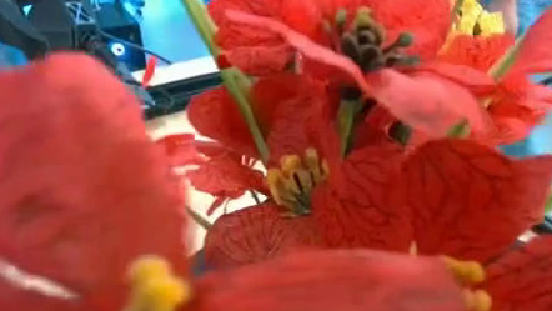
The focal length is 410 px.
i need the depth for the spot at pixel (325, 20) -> It's about 10.6cm away.
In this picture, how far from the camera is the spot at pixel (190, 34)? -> Close to 332.8cm.
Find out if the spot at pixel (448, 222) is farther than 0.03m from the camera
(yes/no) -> yes
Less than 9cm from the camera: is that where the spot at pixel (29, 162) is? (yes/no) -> yes
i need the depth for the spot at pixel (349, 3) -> I'd estimate 10.5cm.
